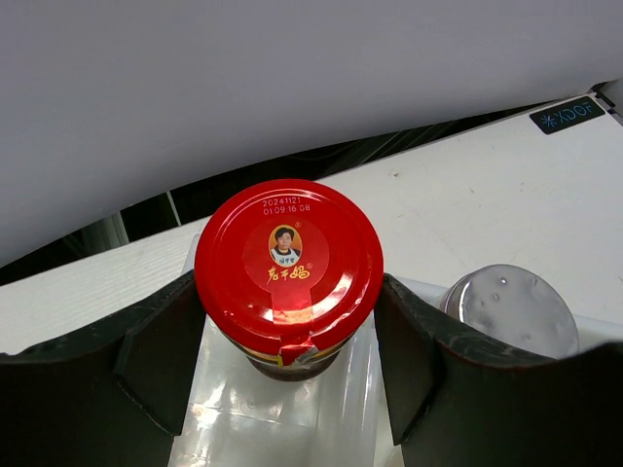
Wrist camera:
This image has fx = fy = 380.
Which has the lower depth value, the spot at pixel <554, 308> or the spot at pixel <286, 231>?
the spot at pixel <286, 231>

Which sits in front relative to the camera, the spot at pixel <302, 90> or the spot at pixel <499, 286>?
the spot at pixel <499, 286>

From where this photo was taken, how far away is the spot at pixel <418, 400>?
0.090 meters

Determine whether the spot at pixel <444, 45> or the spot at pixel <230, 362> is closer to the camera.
the spot at pixel <230, 362>

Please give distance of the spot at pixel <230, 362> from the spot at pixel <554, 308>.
0.215 meters

